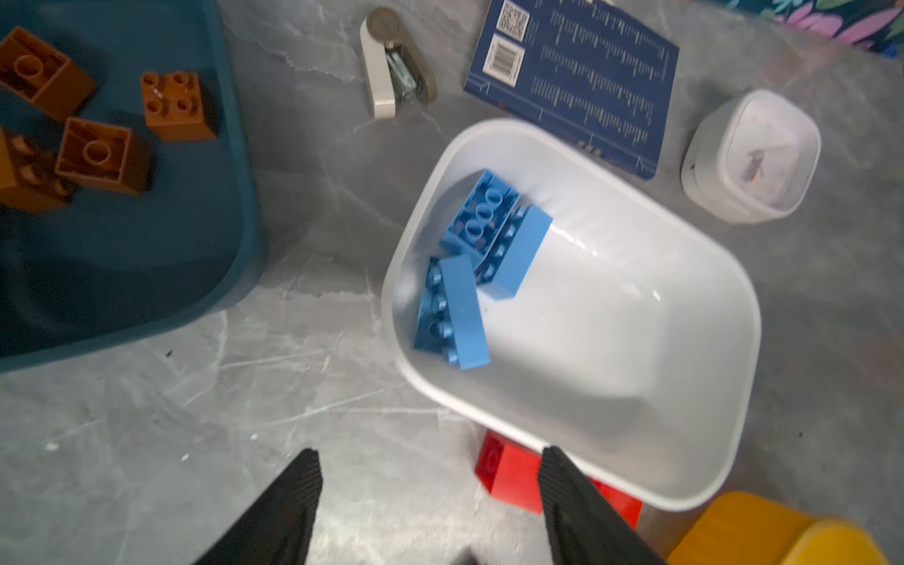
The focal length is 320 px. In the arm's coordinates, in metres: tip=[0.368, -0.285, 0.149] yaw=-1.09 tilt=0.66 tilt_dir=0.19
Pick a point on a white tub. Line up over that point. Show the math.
White tub: at (709, 273)
Where the gripper would land: (392, 394)
Offset right in the picture: about 0.228 m
Offset up in the picture: about 0.078 m
Picture right, in the arm's axes = (cos(yaw), sin(yaw)) = (cos(-1.09), sin(-1.09)) = (0.462, -0.887)
Picture up, in the arm's axes = (-sin(yaw), cos(yaw)) = (0.887, 0.462)
Move = offset right * picture right + offset up * picture up = 0.228 * (0.462, -0.887) + 0.078 * (0.887, 0.462) = (0.175, -0.166) m
Target = tip + move = (0.368, -0.285) + (0.175, -0.166) = (0.543, -0.451) m
Length of the move = sqrt(0.175^2 + (-0.166)^2) = 0.241 m
Already lined up (within 0.02 m)? 0.241 >= 0.02, so no
